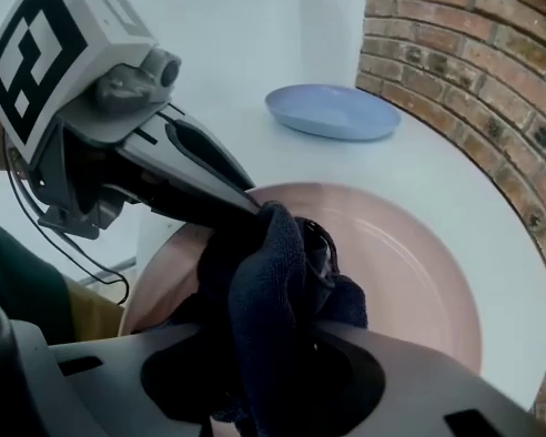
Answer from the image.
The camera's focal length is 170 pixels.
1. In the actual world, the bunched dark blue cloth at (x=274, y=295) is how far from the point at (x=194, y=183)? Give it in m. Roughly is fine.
0.07 m
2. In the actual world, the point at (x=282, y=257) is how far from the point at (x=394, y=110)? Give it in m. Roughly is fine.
0.37 m
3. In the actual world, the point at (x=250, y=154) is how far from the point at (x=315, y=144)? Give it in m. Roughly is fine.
0.10 m
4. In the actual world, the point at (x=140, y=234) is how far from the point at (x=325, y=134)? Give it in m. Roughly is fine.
0.28 m
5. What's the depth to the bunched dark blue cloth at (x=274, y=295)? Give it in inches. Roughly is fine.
3 in
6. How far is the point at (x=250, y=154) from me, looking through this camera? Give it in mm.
238 mm
